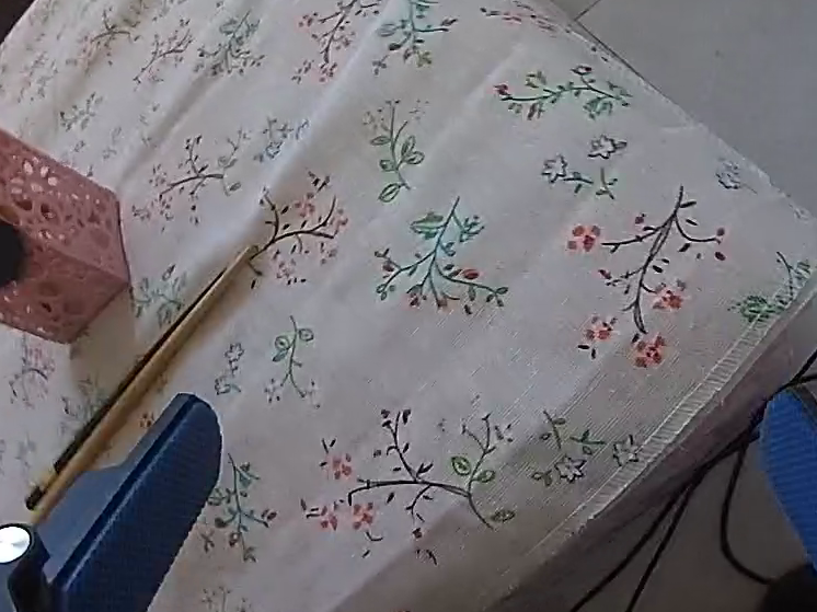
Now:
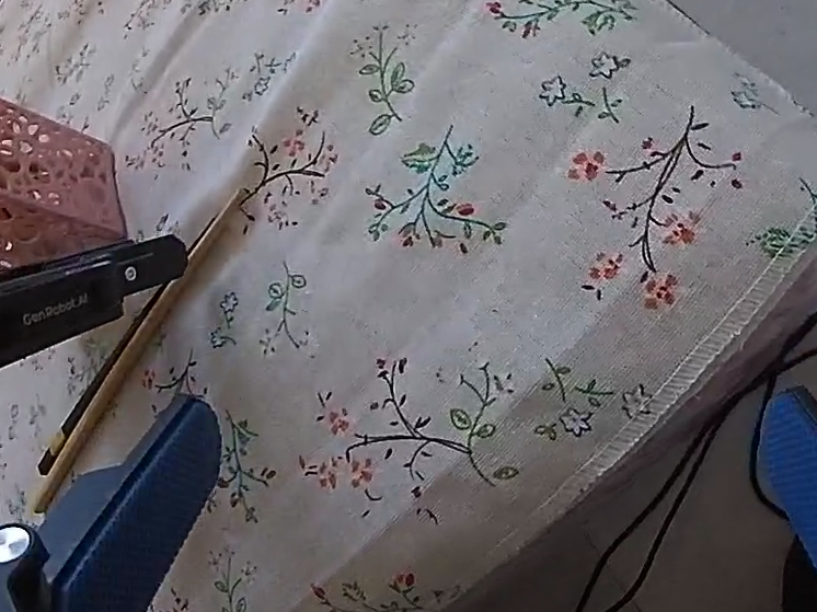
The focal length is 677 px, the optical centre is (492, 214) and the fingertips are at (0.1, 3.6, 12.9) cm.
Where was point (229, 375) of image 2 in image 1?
[232, 421]
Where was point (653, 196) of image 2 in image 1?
[644, 266]
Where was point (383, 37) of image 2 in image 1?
[395, 111]
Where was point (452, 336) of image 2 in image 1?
[455, 390]
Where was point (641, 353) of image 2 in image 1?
[631, 406]
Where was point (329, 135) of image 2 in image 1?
[339, 200]
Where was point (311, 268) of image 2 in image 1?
[318, 324]
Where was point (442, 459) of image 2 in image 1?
[443, 502]
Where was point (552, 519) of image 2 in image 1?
[544, 560]
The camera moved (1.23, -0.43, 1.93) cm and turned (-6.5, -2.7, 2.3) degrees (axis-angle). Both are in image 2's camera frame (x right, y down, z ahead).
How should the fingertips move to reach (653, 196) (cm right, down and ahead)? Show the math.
Match in image 1: (644, 266)
Lens distortion: small
With the camera's turn undone = (644, 266) rotated by (6.5, 2.7, -2.3) degrees = (678, 182)
Shift in x = 678 - 653 = 25 px
Pixels from centre = 678 - 492 = 186 px
Depth = (focal length × move right - pixels from centre × move ahead) / shift = (677 × 1.23 - 186 × 1.93) / 25 = (832.71 - 358.98) / 25 = 473.73 / 25 = 18.9 cm
Right of the camera = (x - centre x) × depth / focal length = (653 - 492) × 18.9 / 677 = 4.5 cm
Down from the camera = (y - centre y) × depth / focal length = (196 - 214) × 18.9 / 677 = -0.5 cm
From the fingertips = (right, down, depth) - fingertips = (4.5, -0.5, 18.9) - (0.1, 3.6, 12.9) = (4.4, -4.1, 6.0) cm
Between the fingers? no
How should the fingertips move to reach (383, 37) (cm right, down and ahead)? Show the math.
Match in image 1: (395, 111)
Lens distortion: small
With the camera's turn undone = (395, 111) rotated by (6.5, 2.7, -2.3) degrees = (420, 35)
Shift in x = 420 - 383 = 37 px
Pixels from centre = 420 - 492 = -72 px
Depth = (focal length × move right - pixels from centre × move ahead) / shift = (677 × 1.23 - (-72) × 1.93) / 37 = (832.71 - (-138.96)) / 37 = 971.67 / 37 = 26.3 cm
Right of the camera ≈ -4.4 cm
Down from the camera ≈ -7.1 cm
From the fingertips = (right, down, depth) - fingertips = (-4.4, -7.1, 26.3) - (0.1, 3.6, 12.9) = (-4.5, -10.7, 13.4) cm
Between the fingers? no
